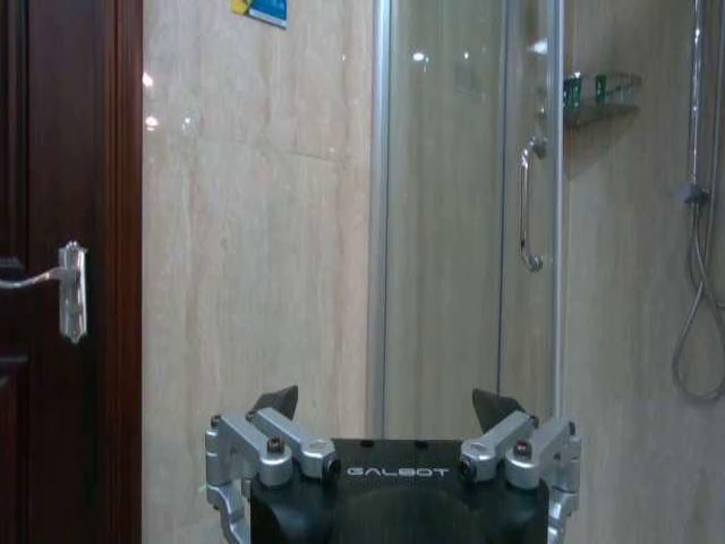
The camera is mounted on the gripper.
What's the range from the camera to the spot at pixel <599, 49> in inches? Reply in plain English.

The spot at pixel <599, 49> is at a depth of 50.0 inches.

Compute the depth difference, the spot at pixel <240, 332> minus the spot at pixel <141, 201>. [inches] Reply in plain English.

Taking the spot at pixel <141, 201> as the reference, the spot at pixel <240, 332> is farther away by 4.2 inches.

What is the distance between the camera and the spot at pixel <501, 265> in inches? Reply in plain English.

The distance from the camera to the spot at pixel <501, 265> is 24.2 inches.

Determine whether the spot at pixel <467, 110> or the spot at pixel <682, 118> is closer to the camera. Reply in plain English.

Of the spot at pixel <467, 110> and the spot at pixel <682, 118>, the lower depth value goes to the spot at pixel <467, 110>.

